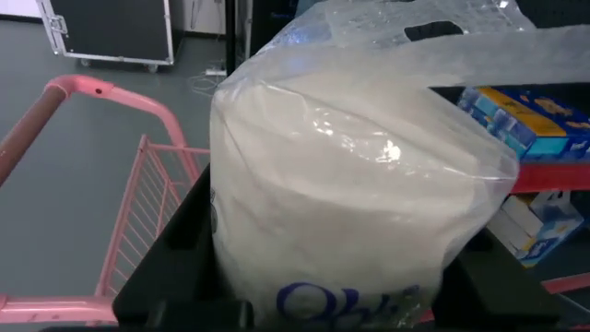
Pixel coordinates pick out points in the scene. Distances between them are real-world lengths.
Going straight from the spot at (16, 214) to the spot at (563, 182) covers 175 centimetres.
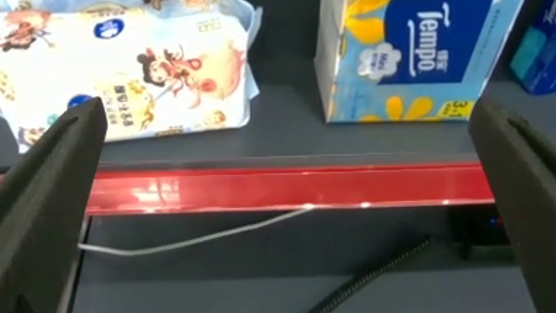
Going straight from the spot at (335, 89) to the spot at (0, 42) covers 27 centimetres.
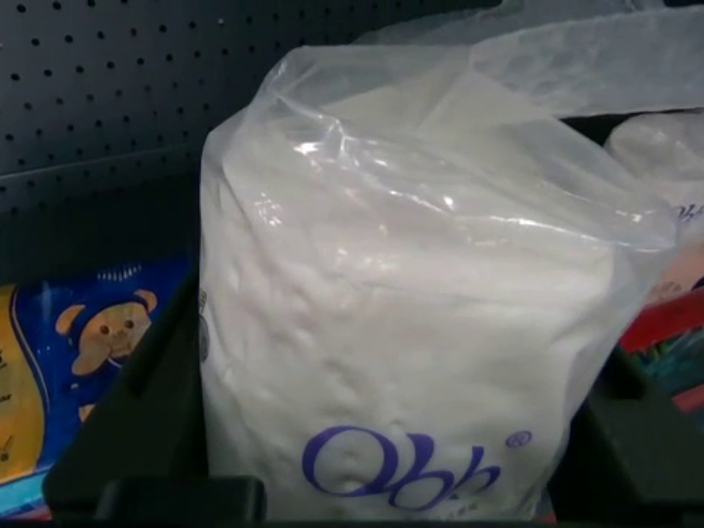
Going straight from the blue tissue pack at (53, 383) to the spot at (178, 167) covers 28 centimetres.
